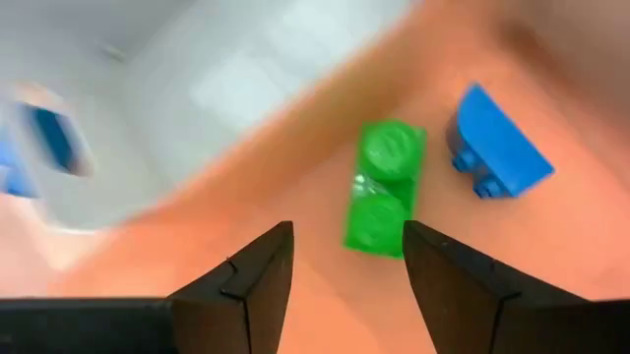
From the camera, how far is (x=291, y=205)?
185 millimetres

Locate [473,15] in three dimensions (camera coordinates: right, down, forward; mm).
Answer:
(79, -82, 157)

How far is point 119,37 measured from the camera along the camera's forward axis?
19.7 centimetres

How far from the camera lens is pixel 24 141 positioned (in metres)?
0.133

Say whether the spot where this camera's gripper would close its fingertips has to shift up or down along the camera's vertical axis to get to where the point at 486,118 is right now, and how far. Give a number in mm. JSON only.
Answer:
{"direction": "up", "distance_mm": 44}

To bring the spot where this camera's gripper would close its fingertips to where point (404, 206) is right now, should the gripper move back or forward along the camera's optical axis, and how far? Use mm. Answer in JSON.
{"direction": "forward", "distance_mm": 32}

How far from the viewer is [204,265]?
19.6 cm

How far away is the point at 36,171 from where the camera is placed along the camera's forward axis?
128 mm

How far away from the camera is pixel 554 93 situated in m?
0.153

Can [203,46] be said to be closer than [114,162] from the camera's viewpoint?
No

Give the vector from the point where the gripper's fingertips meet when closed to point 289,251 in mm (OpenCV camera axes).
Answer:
(-18, 3, -16)

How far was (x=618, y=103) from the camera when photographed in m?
0.131

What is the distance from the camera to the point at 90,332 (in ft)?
0.115

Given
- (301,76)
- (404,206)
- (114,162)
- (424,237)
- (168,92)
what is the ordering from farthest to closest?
(168,92) > (301,76) > (114,162) > (404,206) > (424,237)

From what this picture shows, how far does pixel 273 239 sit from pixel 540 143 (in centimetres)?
14.3

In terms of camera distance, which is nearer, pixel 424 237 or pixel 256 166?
pixel 424 237

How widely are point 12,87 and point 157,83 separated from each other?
0.080 m

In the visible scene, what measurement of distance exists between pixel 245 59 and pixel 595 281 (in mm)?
218

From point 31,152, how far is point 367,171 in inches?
5.67

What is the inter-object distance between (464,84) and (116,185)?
0.603 ft

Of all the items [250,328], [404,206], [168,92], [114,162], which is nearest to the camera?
[250,328]

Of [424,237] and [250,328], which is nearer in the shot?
[250,328]

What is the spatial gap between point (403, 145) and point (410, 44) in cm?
5.8

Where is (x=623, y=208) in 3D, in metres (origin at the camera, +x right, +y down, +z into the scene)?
(0.140, 0.014, 0.143)

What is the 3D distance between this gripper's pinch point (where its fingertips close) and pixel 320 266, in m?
0.076

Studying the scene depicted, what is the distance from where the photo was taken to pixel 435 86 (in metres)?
0.170

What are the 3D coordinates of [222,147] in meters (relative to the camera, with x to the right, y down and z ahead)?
(-0.058, -0.019, 0.198)
